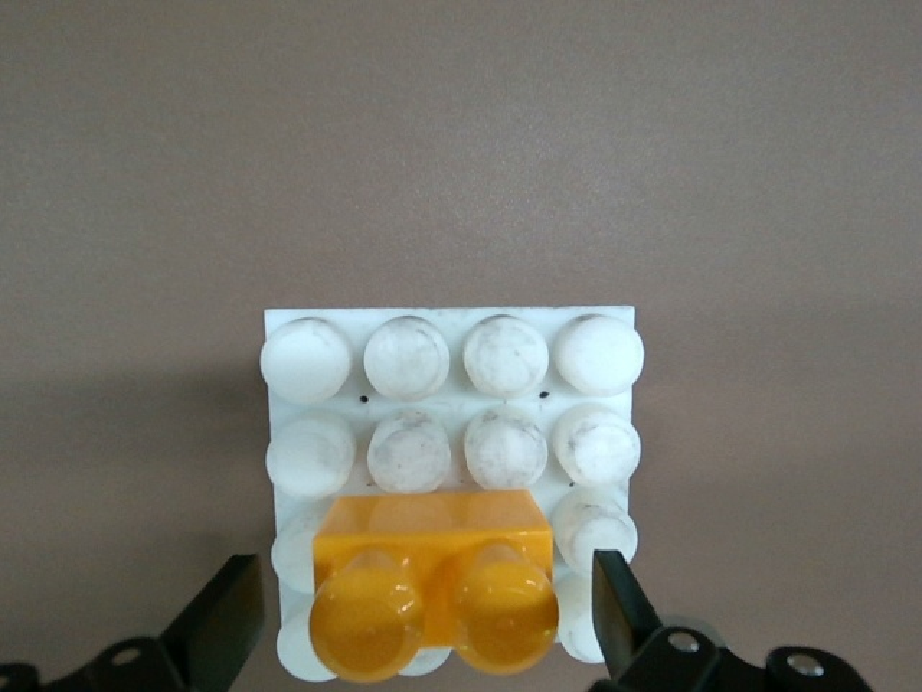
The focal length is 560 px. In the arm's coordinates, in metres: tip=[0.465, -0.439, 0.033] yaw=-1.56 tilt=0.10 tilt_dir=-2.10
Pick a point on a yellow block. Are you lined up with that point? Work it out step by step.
Yellow block: at (434, 575)
Spot straight below the gripper: (430, 563)
Error right in the image ~ 0.001 m
Error up in the image ~ 0.005 m (as if seen from straight overhead; perspective puts the point's pixel below the landing spot)
Image right, in the arm's axes = (cos(yaw), sin(yaw)) = (cos(-1.56), sin(-1.56)) = (0.011, -1.000)
Image up, in the arm's axes = (-sin(yaw), cos(yaw)) = (1.000, 0.011)
Move = error right * image right + error up * image up = 0.001 * (0.011, -1.000) + 0.005 * (1.000, 0.011) = (0.005, -0.001) m
Target = tip + move = (0.465, -0.439) + (0.005, -0.001) = (0.470, -0.440) m
Length of the move = sqrt(0.005**2 + (-0.001)**2) = 0.005 m
Lined up (within 0.02 m)? 0.005 < 0.02, so yes
